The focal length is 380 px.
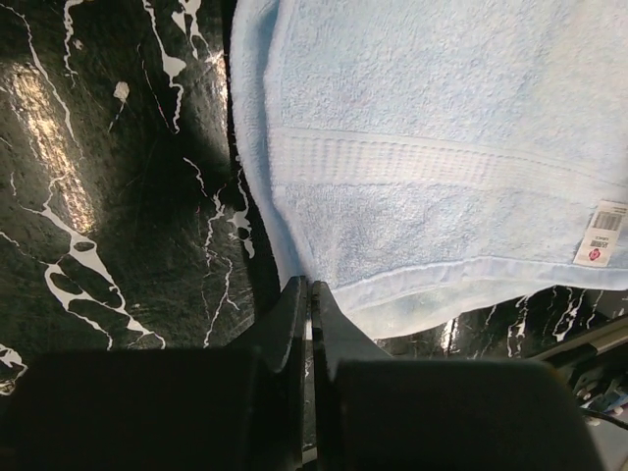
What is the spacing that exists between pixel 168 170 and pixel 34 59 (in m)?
0.06

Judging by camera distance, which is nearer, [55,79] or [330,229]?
[55,79]

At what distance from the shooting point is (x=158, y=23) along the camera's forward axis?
13.3cm

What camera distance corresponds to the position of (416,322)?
0.26 m

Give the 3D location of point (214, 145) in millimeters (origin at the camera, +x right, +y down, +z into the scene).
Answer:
(-42, -39, 160)

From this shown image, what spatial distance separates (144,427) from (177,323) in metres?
0.17

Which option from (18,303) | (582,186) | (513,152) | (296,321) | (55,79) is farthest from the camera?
(582,186)

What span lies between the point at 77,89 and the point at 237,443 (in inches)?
5.65

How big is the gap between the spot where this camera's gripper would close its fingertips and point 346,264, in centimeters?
6.5

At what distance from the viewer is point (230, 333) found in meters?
0.21

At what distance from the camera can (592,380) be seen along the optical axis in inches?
16.20

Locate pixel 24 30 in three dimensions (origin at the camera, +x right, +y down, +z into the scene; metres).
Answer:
(-0.093, -0.067, 0.121)

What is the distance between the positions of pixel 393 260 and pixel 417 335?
0.08m

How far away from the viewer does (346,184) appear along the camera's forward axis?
190mm

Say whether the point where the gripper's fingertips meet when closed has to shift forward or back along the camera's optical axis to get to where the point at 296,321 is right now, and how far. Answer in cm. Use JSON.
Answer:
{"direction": "back", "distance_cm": 5.0}

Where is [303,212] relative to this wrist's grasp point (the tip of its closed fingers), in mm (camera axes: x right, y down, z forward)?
(-4, -32, 37)

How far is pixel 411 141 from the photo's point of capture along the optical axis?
19.1cm

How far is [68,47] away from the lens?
127 millimetres

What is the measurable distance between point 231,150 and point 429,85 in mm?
98

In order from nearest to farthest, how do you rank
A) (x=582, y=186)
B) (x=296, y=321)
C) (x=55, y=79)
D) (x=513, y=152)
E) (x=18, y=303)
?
1. (x=296, y=321)
2. (x=55, y=79)
3. (x=18, y=303)
4. (x=513, y=152)
5. (x=582, y=186)

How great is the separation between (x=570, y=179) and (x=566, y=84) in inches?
2.57

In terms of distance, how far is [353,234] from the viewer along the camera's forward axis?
0.20 metres

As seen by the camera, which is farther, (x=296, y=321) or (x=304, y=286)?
(x=304, y=286)

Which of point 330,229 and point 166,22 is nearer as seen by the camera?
point 166,22

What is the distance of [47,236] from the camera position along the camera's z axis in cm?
15.2

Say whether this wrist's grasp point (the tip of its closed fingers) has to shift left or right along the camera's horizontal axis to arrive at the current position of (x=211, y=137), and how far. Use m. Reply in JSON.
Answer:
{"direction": "left", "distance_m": 0.041}

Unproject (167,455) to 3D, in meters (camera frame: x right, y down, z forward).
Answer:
(-0.011, 0.017, 0.029)
